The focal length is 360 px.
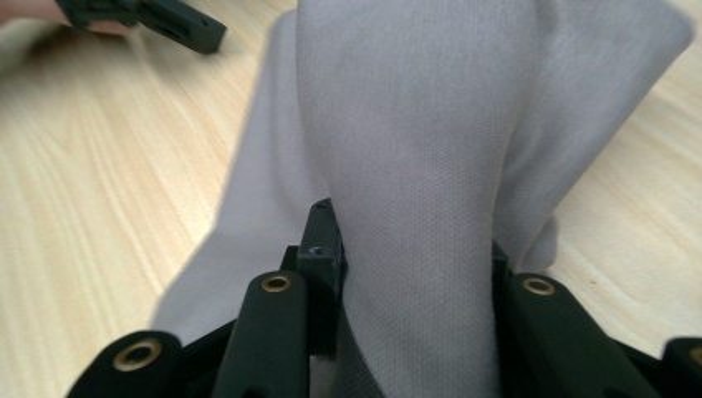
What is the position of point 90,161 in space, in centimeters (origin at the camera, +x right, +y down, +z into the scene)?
(-14.9, -2.1, 20.5)

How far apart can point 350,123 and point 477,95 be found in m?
0.029

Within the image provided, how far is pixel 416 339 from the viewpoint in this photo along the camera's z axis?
0.071m

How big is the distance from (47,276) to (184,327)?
9.4 cm

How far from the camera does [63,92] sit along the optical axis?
0.775 ft

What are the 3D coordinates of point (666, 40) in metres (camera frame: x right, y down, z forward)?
(0.108, -0.054, 0.122)

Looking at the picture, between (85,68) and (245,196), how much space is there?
170 mm

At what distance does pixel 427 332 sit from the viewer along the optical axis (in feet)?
0.233

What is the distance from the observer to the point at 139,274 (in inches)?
6.62

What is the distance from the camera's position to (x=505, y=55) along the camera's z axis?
7.9cm

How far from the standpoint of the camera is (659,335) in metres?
0.121

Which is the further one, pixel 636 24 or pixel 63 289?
pixel 63 289

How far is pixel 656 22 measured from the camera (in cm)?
12.6

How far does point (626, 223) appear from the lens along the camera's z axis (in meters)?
0.137

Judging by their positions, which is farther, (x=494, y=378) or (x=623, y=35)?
(x=623, y=35)

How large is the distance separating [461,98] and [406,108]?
12 millimetres

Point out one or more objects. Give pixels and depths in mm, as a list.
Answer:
- cloth (414, 125): 79 mm

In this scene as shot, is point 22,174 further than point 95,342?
Yes
